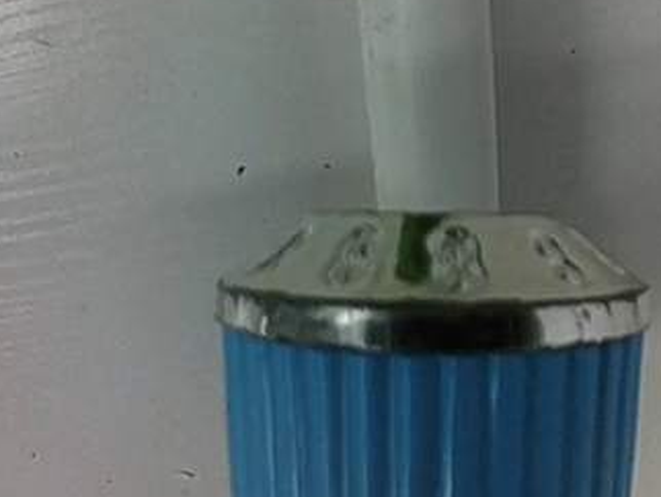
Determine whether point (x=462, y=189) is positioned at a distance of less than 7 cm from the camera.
No.
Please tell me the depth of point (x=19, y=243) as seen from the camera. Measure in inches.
5.7 in.
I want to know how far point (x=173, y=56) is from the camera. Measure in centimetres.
13.7 cm.
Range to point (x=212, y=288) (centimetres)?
16.0 cm.
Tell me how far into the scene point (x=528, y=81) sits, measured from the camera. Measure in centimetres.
15.8 cm.
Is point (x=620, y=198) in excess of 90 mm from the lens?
Yes.
